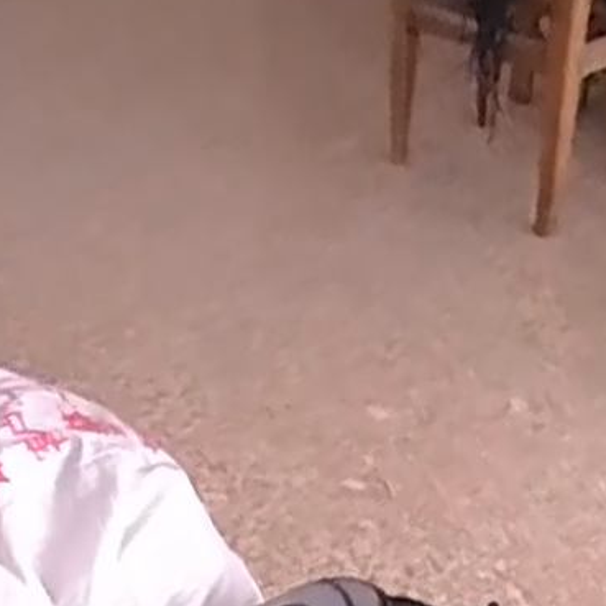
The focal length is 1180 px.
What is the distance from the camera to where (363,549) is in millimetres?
1226

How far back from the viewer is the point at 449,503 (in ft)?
4.14

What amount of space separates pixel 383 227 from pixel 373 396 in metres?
0.42

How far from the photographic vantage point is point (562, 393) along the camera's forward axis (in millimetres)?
1431

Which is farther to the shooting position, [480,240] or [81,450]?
[480,240]

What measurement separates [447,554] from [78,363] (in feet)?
1.75

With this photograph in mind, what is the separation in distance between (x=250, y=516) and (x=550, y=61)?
754 mm

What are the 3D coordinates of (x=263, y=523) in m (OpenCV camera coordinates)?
(-0.042, 0.237, 1.254)

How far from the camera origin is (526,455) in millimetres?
1332

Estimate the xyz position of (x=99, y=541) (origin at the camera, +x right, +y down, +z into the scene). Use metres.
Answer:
(-0.154, 0.179, 0.877)

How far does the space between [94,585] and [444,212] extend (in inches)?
41.49

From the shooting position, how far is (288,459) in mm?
1320

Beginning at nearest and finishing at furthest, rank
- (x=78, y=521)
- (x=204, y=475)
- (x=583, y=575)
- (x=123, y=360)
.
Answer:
(x=78, y=521) < (x=583, y=575) < (x=204, y=475) < (x=123, y=360)

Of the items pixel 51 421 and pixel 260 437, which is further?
pixel 260 437

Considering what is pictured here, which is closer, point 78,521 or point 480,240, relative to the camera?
point 78,521

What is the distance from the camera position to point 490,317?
1547 millimetres

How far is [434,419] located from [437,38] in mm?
664

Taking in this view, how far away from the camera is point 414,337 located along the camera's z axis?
1.49 m

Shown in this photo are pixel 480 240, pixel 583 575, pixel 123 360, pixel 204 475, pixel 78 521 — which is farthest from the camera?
pixel 480 240

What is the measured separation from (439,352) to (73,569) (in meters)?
0.71

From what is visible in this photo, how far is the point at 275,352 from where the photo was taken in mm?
1440

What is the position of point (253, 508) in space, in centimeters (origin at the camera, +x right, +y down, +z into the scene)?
(-5.4, 22.3, 126.9)

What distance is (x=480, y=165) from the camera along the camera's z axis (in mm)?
1819
